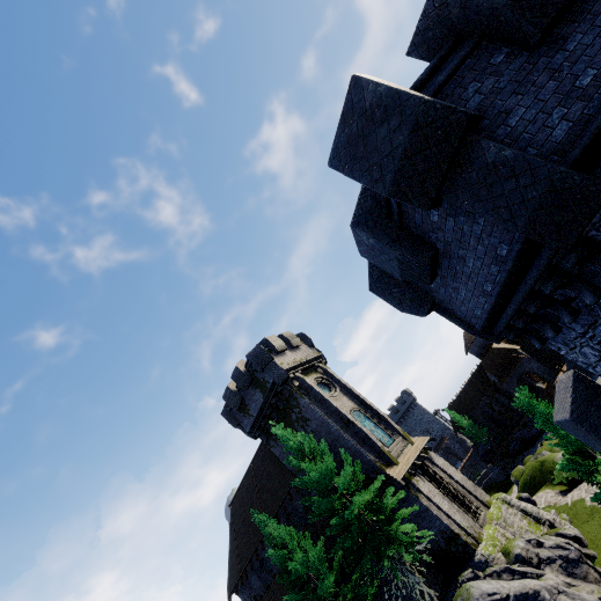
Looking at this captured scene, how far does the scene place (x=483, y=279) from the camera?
6702mm

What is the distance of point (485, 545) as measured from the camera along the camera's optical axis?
22.1 metres

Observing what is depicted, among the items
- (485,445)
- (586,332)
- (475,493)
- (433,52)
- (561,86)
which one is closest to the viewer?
(561,86)

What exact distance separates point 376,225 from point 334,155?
82.3 inches

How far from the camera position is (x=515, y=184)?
4529mm

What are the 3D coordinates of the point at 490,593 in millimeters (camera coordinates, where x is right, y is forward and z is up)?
(8992, 17440, -13741)

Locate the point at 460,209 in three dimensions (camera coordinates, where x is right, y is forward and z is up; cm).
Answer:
(240, 536, 137)

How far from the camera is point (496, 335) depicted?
28.7 feet

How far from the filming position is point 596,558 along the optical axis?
68.3ft

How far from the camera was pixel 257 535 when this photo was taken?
32420mm

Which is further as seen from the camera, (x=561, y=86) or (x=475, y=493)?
(x=475, y=493)

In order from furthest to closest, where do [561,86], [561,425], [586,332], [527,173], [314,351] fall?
1. [314,351]
2. [561,425]
3. [586,332]
4. [561,86]
5. [527,173]

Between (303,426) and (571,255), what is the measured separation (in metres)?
26.3

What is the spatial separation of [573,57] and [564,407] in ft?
27.9

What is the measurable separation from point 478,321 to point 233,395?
2578 cm

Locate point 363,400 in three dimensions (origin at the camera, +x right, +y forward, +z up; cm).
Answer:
(527, 3064, -816)

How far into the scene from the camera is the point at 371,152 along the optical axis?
5319mm

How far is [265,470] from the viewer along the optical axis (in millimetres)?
33662

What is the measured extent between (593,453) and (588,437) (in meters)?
7.26

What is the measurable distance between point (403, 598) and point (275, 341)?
18998 mm

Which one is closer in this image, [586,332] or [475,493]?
[586,332]

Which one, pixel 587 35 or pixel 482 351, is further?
pixel 482 351

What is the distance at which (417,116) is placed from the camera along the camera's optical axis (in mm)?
4742
